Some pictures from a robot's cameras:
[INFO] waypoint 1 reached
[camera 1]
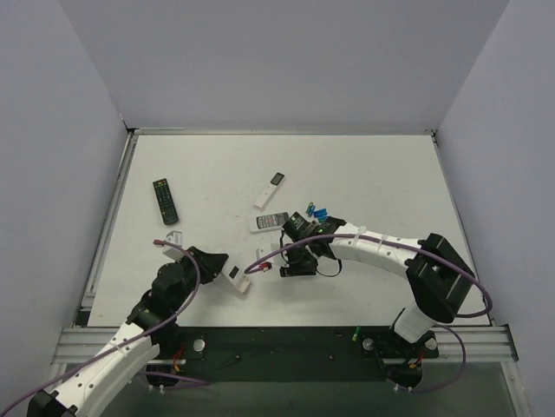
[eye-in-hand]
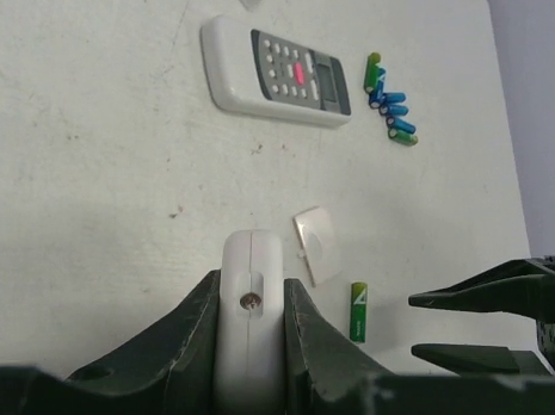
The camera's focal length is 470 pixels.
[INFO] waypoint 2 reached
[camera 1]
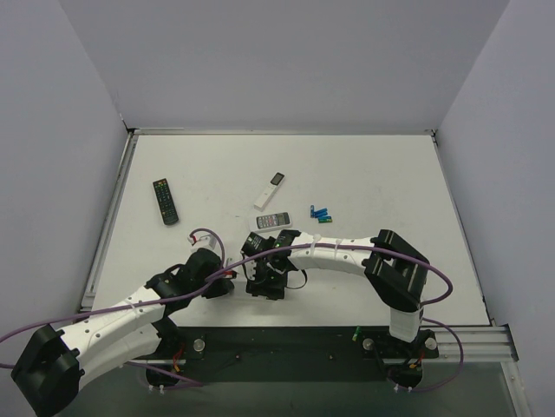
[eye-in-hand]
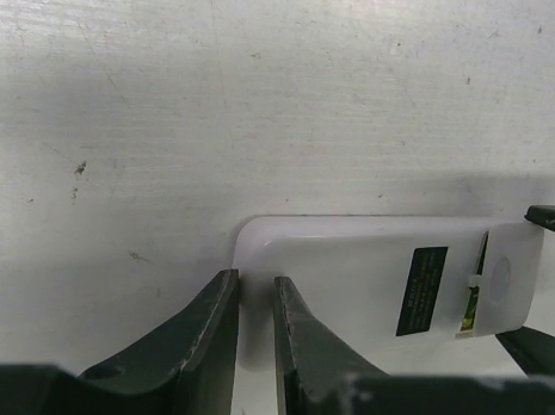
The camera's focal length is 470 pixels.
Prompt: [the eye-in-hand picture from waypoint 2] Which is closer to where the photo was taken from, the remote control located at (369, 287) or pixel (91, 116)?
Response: Pixel (91, 116).

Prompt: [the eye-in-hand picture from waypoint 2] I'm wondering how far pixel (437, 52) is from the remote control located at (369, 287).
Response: Around 3.5 in.

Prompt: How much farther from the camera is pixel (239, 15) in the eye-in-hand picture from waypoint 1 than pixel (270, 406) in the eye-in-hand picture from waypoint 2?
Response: 4.7 in.

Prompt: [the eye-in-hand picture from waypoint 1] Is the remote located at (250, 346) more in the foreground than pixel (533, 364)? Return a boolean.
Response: True

